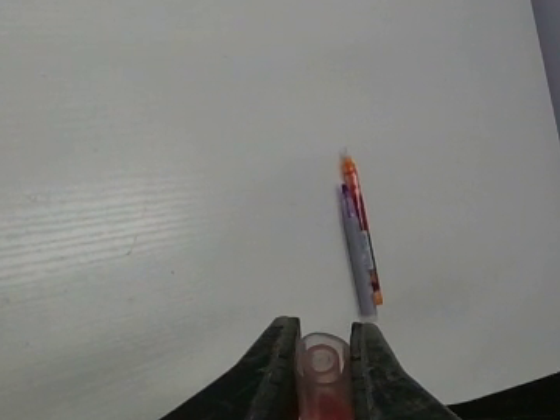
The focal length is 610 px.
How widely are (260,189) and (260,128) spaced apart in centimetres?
4.2

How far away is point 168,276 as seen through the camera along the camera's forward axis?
36.2 centimetres

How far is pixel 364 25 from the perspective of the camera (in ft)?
1.67

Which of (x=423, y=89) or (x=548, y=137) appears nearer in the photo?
(x=423, y=89)

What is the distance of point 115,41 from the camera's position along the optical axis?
14.53 inches

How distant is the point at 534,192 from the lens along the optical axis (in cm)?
63.6

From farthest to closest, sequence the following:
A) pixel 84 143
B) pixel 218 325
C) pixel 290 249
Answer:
pixel 290 249 > pixel 218 325 > pixel 84 143

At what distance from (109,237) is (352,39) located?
0.857 ft

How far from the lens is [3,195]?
1.037 feet

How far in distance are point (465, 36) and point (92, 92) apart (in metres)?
0.39

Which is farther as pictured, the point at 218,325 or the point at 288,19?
the point at 288,19

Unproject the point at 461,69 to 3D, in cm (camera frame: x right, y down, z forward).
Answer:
(17.5, -13.6, 58.5)

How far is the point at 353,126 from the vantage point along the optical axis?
47.9 cm

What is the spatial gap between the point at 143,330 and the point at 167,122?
124mm

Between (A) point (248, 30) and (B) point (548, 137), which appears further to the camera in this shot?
(B) point (548, 137)

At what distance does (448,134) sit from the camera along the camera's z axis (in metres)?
0.56

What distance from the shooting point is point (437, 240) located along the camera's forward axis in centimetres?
52.0

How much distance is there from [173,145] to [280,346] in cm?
27.6

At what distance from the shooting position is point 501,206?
1.940 feet

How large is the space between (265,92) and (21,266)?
0.20 meters

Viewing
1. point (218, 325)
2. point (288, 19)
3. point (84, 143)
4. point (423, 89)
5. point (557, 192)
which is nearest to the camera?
point (84, 143)

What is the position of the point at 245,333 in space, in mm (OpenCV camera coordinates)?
(-22, 79, 386)

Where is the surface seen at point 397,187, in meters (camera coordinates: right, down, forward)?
(0.097, -0.018, 0.499)
